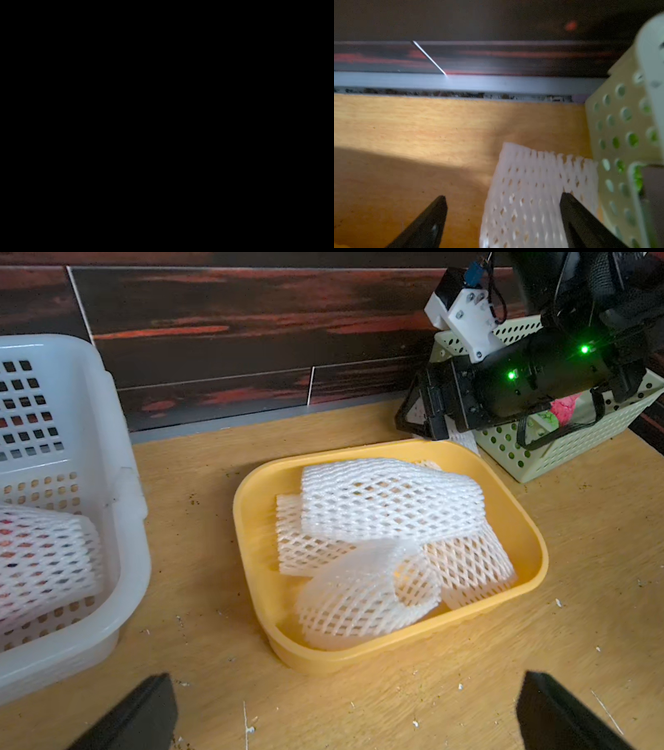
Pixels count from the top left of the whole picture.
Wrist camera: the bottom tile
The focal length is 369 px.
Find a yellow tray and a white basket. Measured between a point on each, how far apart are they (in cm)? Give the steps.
Yellow tray: at (536, 549), depth ≈ 30.8 cm
White basket: at (119, 470), depth ≈ 22.8 cm
Offset across the image ≈ 30.5 cm
Depth offset = 30.8 − 22.8 = 8.0 cm
Total distance = √(offset across the image² + depth offset²) = √(30.5² + 8.0²) = 31.5 cm
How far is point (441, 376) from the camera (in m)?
0.331
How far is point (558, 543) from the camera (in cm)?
40.1
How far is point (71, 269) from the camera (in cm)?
27.8
